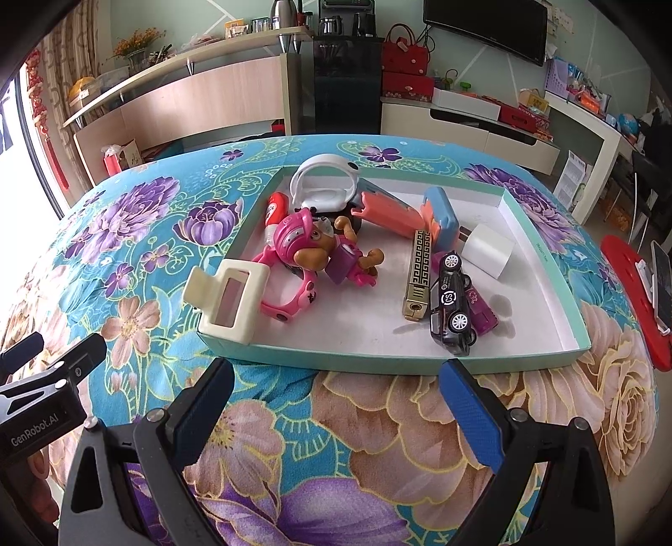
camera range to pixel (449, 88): 114.7 cm
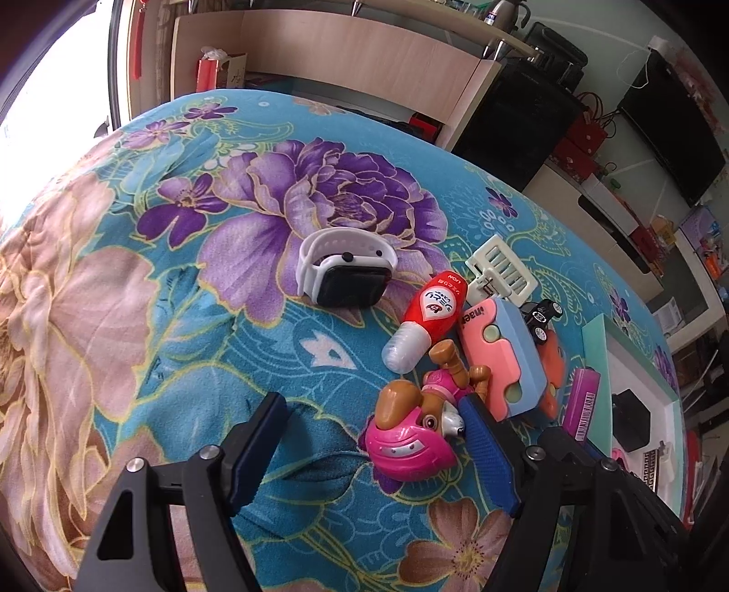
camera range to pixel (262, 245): 15.5 cm
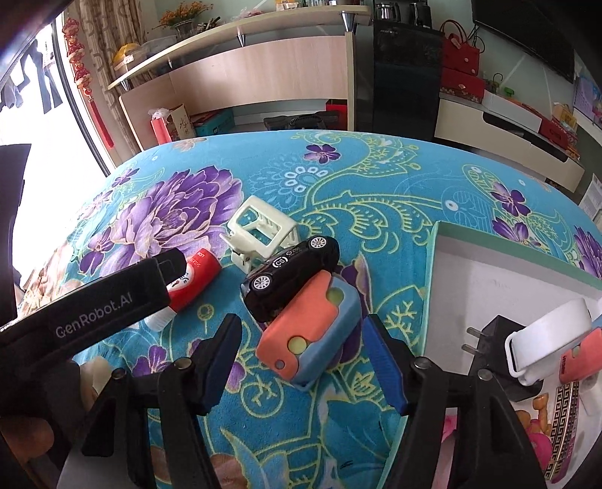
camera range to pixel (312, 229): 19.3 cm
